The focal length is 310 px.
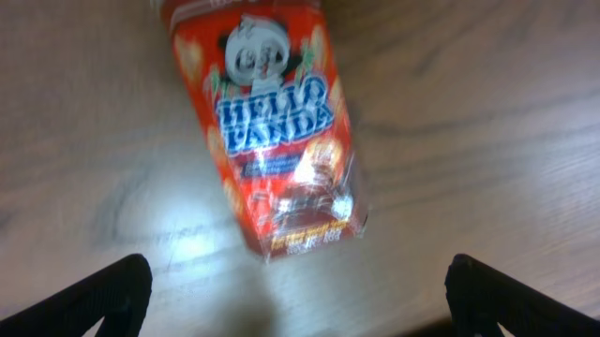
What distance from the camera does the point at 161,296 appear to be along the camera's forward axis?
0.680 feet

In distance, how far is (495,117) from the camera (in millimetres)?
212

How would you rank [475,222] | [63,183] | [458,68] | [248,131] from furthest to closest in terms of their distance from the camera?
[475,222] > [458,68] > [63,183] > [248,131]

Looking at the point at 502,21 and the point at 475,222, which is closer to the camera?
the point at 502,21

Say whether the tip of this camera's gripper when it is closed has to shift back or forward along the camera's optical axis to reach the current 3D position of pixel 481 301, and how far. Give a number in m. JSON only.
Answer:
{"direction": "back", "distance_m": 0.020}

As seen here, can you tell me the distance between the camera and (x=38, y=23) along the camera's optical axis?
0.156 meters

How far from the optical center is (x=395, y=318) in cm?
24.6

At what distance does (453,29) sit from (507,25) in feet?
0.127

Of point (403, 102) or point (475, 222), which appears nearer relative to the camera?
point (403, 102)

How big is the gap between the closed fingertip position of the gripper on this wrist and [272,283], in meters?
0.135

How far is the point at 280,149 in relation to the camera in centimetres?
14.9

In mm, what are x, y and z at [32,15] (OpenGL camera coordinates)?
(-135, 77, -154)

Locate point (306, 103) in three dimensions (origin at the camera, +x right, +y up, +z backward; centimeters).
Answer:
(0.4, 3.0, -14.2)

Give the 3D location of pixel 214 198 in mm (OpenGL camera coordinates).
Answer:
(-53, -21, -195)

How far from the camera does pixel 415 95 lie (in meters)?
0.199

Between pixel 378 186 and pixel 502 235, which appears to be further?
pixel 502 235

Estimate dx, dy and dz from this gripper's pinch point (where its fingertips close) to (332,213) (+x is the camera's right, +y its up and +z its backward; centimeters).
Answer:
(1.9, 1.0, -6.7)

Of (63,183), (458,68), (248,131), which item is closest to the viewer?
(248,131)

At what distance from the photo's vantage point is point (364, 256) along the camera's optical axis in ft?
0.739

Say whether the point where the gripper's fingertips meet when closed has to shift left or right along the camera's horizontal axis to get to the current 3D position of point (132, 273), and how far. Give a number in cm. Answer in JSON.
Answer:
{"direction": "left", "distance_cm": 4.8}

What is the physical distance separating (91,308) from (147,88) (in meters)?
0.132

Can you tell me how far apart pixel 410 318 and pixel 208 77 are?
0.789 ft

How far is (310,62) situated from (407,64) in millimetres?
85

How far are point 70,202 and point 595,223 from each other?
0.395 m

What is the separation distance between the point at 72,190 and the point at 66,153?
23 millimetres

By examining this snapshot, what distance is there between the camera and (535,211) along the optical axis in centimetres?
24.0

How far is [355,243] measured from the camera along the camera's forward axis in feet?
0.725
